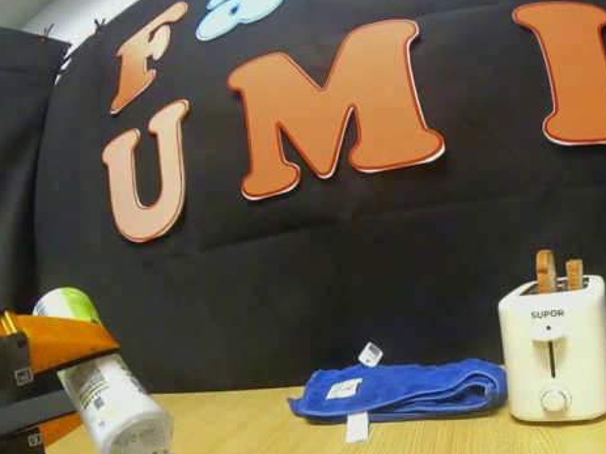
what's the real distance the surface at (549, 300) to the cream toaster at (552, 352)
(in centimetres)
6.0
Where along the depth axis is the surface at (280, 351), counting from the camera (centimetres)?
73.0
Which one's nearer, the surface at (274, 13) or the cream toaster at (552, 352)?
cream toaster at (552, 352)
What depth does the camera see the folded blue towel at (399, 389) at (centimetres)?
49.8
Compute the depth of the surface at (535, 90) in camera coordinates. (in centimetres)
52.3
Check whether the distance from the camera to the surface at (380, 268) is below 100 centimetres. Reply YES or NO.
YES
